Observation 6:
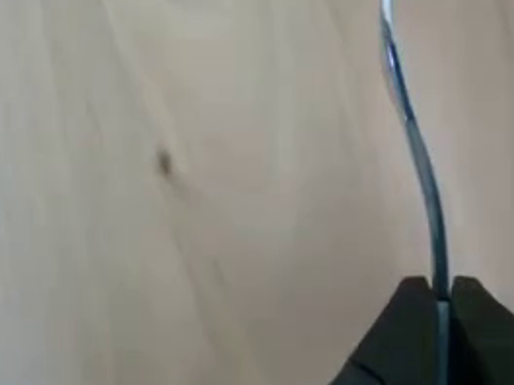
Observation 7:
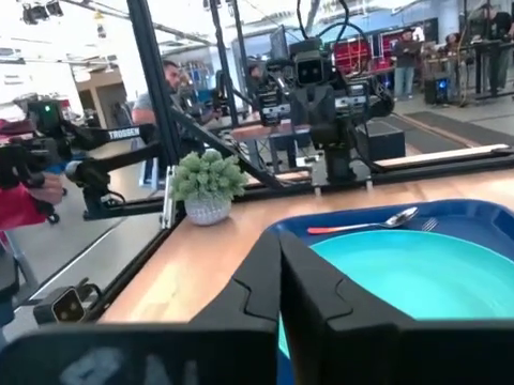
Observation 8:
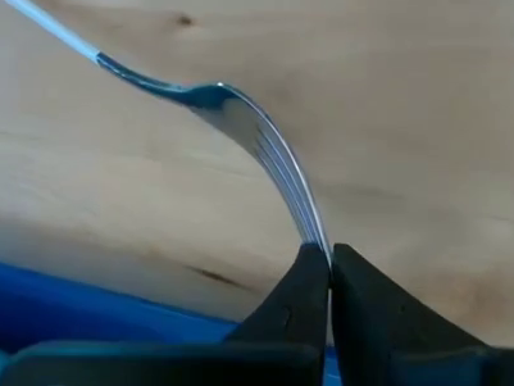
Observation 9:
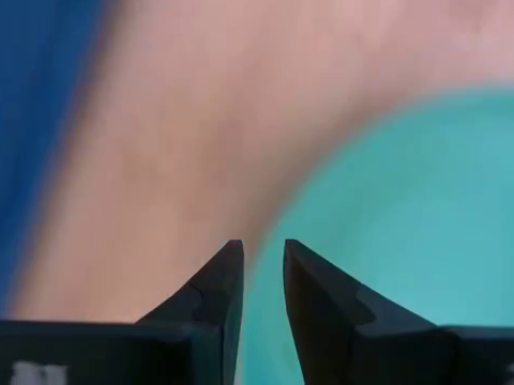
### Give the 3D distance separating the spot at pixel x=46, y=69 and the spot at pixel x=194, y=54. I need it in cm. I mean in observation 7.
They're about 205 centimeters apart.

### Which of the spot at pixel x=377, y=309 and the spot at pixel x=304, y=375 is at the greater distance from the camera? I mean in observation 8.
the spot at pixel x=377, y=309

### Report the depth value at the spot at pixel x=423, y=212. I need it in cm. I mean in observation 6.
Close to 13 centimeters.

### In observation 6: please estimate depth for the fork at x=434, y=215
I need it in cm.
13 centimeters or so.

